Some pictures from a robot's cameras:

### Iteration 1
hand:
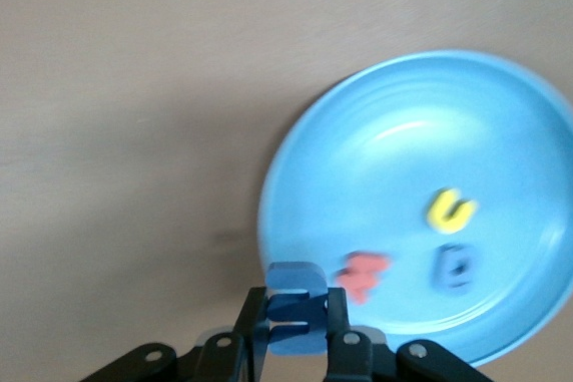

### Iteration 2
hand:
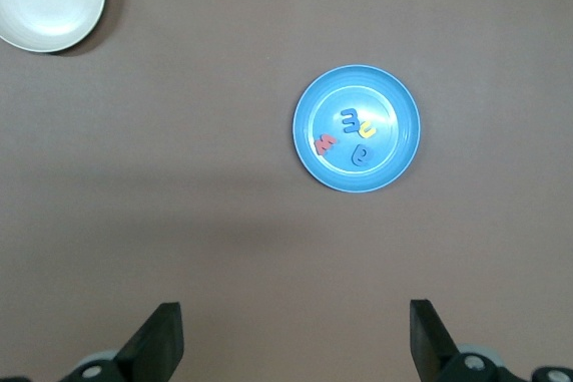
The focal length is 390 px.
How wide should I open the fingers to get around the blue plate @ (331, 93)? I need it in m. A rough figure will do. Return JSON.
{"value_m": 0.20}

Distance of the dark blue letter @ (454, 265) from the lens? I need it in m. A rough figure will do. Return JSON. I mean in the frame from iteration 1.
{"value_m": 0.25}

